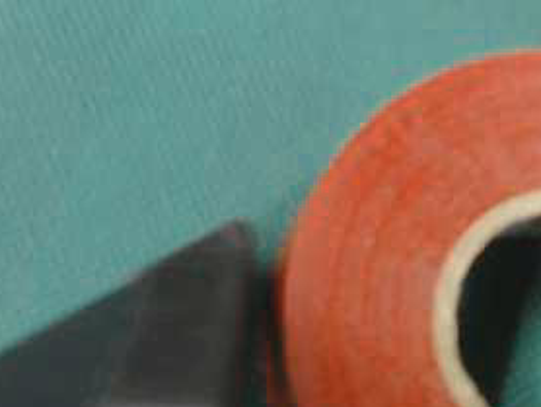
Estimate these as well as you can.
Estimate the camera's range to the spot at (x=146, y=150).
about 171 millimeters
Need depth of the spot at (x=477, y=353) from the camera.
about 179 millimeters
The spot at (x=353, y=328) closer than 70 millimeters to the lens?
nope
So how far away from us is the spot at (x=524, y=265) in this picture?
about 180 millimeters
